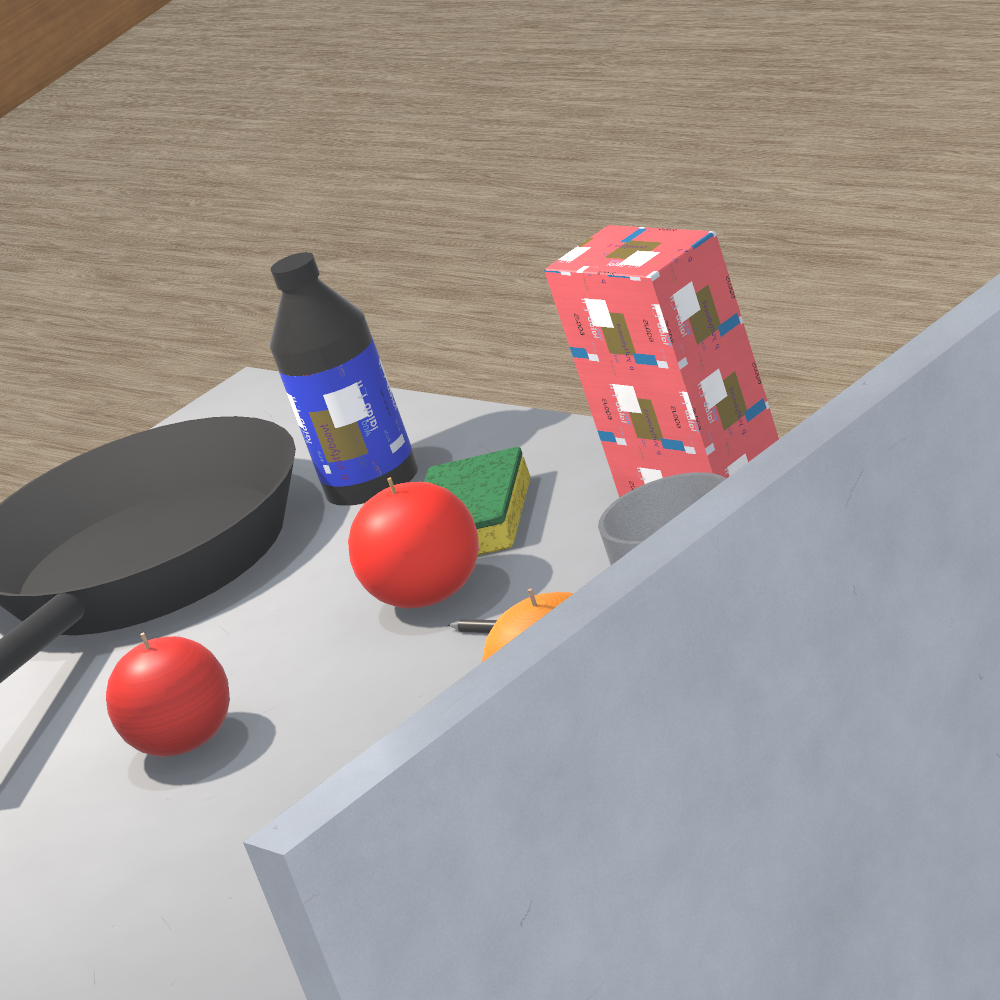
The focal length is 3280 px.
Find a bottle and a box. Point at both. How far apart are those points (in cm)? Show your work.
Bottle: pixel (337, 387), depth ≈ 216.8 cm
Box: pixel (661, 353), depth ≈ 198.0 cm
Difference in the image plane ≈ 20.5 cm
Depth difference = 216.8 − 198.0 = 18.8 cm
Distance = √(difference in the image plane² + depth difference²) = √(20.5² + 18.8²) = 27.8 cm
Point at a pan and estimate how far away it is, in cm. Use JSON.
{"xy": [139, 528], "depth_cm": 227.4}
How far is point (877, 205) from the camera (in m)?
4.652
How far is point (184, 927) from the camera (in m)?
1.775
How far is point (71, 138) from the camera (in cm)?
622.3
